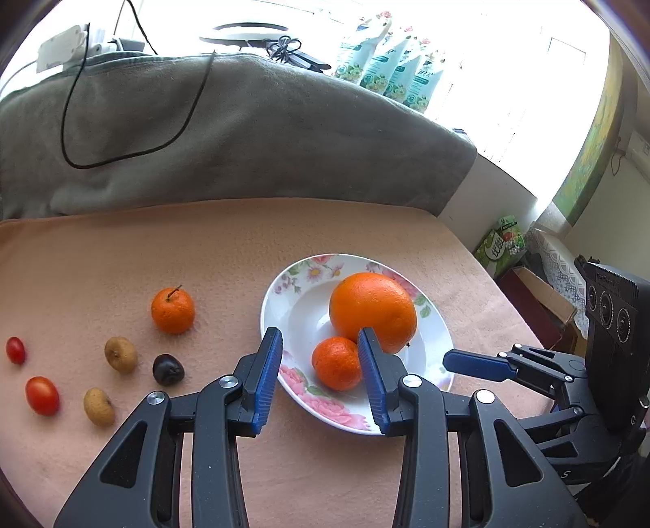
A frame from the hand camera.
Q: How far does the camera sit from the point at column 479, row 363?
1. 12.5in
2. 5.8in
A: 2
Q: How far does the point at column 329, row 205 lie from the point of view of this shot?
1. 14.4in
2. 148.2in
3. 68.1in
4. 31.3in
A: 1
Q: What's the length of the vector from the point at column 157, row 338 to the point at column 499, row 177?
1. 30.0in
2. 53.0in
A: 1
